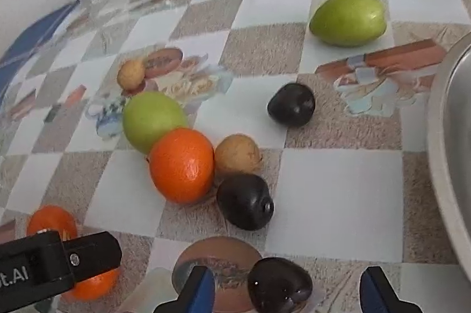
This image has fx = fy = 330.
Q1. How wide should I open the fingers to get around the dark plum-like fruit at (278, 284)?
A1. About 2.5 cm

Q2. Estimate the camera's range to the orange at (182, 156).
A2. About 15.5 cm

